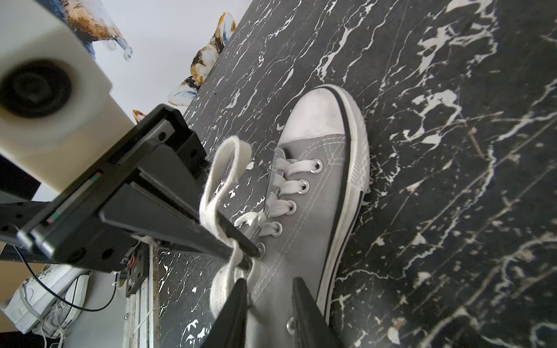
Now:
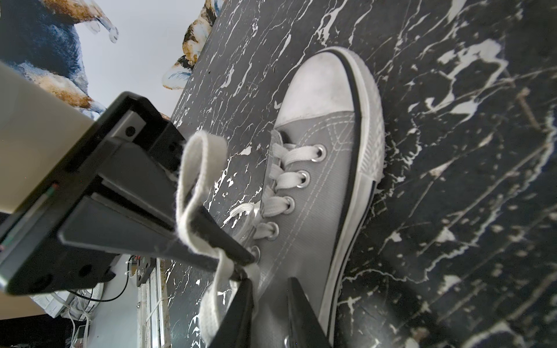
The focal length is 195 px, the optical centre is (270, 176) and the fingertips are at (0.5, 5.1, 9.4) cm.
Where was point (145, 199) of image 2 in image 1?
[174, 191]
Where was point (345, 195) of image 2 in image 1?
[338, 201]
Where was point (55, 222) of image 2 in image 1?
[99, 203]
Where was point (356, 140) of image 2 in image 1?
[346, 157]
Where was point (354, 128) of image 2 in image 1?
[345, 148]
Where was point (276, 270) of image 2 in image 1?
[279, 263]
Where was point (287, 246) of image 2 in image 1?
[289, 242]
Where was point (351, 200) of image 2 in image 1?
[343, 206]
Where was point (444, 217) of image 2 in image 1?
[417, 224]
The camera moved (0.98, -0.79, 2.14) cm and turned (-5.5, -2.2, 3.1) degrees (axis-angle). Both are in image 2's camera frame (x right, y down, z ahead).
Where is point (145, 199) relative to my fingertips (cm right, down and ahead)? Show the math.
In image 1: (174, 191)
Lens distortion: small
Corrected for the turn = (174, 191) rotated by (5.5, 2.2, -3.1) degrees = (184, 177)
Parallax in x = 184 − 145 = 39 px
Pixels from centre = 184 − 270 = -86 px
Depth = (focal length × move right − pixels from centre × move ahead) ÷ parallax = (195 × 0.98 − (-86) × 2.14) ÷ 39 = (191.1 − (-184.04)) ÷ 39 = 375.14 ÷ 39 = 9.6 cm
Right of the camera = (x − centre x) × depth ÷ focal length = (145 − 270) × 9.6 ÷ 195 = -6.2 cm
Down from the camera = (y − centre y) × depth ÷ focal length = (199 − 176) × 9.6 ÷ 195 = 1.1 cm
Offset = (right, down, depth) − fingertips = (-6.2, 1.1, 9.6) − (0.5, 5.1, 9.4) = (-6.7, -4.0, 0.2) cm
Is that point where the fingertips would close? no
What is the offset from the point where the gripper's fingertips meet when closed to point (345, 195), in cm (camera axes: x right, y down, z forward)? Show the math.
In image 1: (338, 201)
Lens distortion: small
Corrected for the turn = (338, 201) rotated by (5.5, 2.2, -3.1) degrees = (347, 178)
Parallax in y = 178 − 195 = -17 px
Pixels from centre = 178 − 176 = 2 px
Depth = (focal length × move down − pixels from centre × move ahead) ÷ parallax = (195 × (-0.79) − 2 × 2.14) ÷ (-17) = (-154.05 − 4.28) ÷ (-17) = -158.33 ÷ (-17) = 9.3 cm
Right of the camera = (x − centre x) × depth ÷ focal length = (345 − 270) × 9.3 ÷ 195 = 3.6 cm
Down from the camera = (y − centre y) × depth ÷ focal length = (195 − 176) × 9.3 ÷ 195 = 0.9 cm
Offset = (right, down, depth) − fingertips = (3.6, 0.9, 9.3) − (0.5, 5.1, 9.4) = (3.1, -4.2, -0.1) cm
Is that point where the fingertips would close? no
